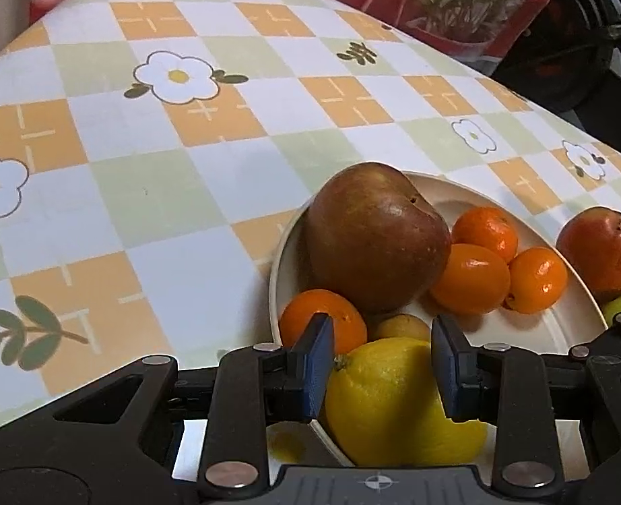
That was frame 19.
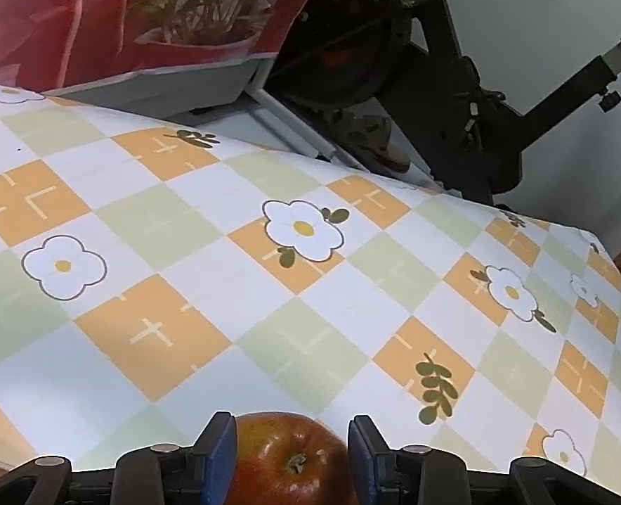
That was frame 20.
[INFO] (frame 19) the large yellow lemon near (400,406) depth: 15.2 centimeters.
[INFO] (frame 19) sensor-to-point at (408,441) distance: 15.0 centimeters.
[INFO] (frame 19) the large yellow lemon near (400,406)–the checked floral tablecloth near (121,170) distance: 17.7 centimeters.
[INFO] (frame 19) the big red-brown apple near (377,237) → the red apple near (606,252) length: 18.1 centimeters.
